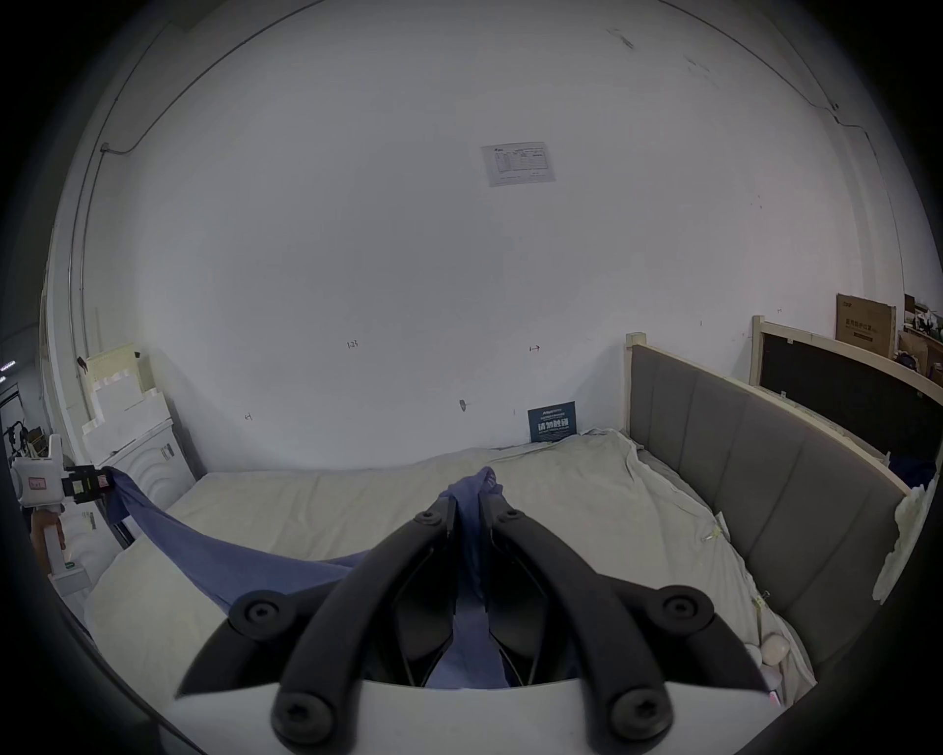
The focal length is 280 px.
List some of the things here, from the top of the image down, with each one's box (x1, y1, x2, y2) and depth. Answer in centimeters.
- white paper sheet: [482, 142, 555, 187], 74.8 cm
- dark blue box: [528, 402, 577, 442], 99.8 cm

